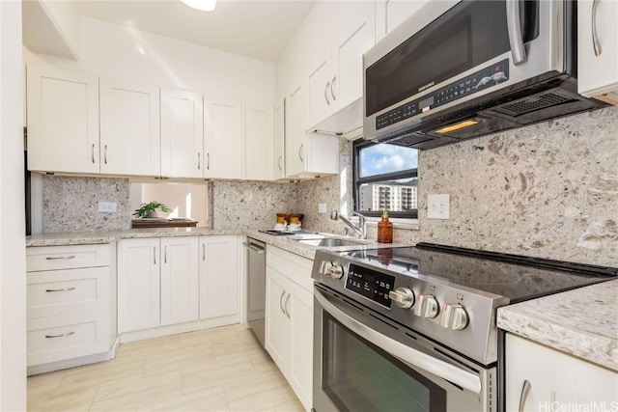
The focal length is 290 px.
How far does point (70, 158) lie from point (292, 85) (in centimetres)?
187

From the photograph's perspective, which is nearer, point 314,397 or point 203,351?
point 314,397

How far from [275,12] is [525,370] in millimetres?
2654

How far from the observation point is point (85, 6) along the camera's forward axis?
231 cm

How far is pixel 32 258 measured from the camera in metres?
1.93

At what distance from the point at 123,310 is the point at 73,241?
0.70 m

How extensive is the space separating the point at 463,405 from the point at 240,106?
9.24 feet

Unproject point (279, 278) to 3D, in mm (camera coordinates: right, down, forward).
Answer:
(-189, 465, 1877)

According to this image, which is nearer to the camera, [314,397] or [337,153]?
[314,397]

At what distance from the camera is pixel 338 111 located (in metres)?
1.76

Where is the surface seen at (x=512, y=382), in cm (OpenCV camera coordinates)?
(41, 36, 60)

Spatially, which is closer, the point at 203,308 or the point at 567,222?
the point at 567,222

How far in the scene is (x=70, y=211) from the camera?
2.53 m

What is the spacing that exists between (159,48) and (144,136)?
0.87 metres

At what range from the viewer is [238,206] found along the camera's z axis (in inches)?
121

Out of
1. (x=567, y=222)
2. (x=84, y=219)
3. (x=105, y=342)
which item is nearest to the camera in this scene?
(x=567, y=222)

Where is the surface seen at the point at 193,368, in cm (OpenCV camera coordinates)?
(-80, 112, 202)

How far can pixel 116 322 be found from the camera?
2.35 meters

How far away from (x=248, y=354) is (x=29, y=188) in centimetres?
215

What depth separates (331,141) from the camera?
238 centimetres

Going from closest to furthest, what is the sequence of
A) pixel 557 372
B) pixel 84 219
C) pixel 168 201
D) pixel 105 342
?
pixel 557 372 < pixel 105 342 < pixel 84 219 < pixel 168 201

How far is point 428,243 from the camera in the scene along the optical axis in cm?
154

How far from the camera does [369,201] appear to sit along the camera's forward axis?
2.30m
